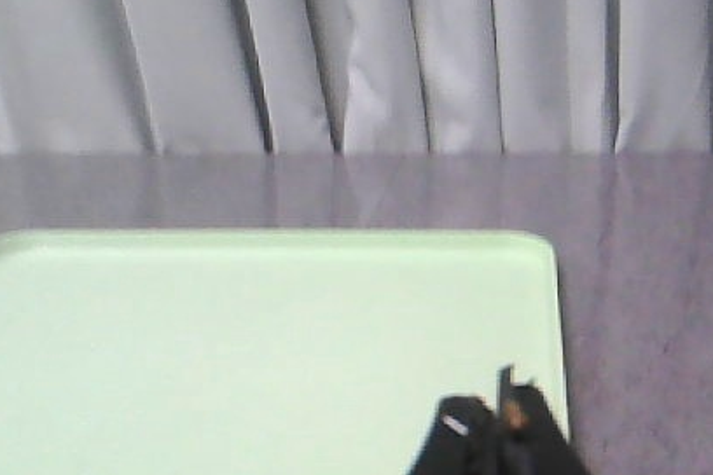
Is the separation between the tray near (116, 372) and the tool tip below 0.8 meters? Yes
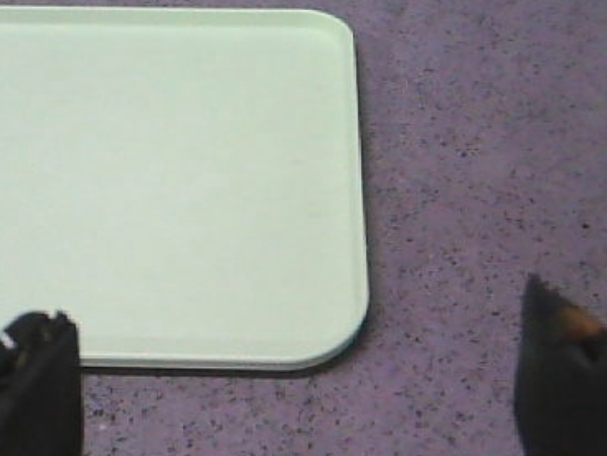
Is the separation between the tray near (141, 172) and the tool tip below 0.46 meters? Yes
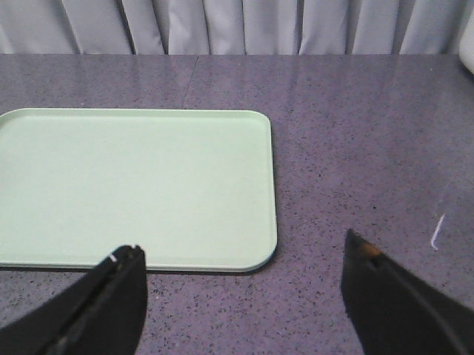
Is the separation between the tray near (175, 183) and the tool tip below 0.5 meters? Yes
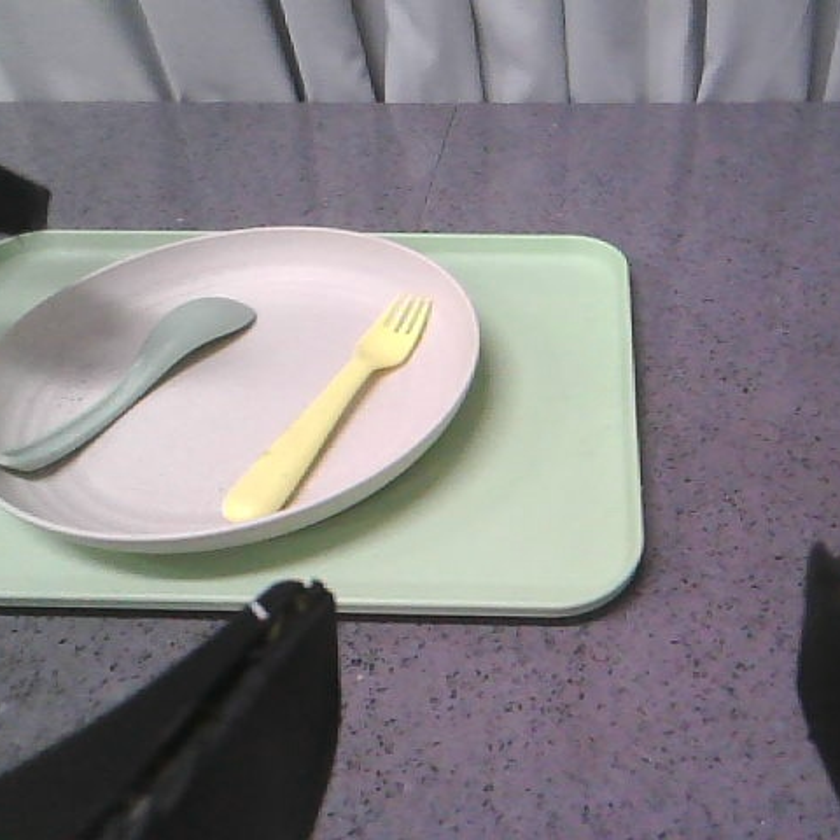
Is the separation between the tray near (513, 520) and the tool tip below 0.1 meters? No
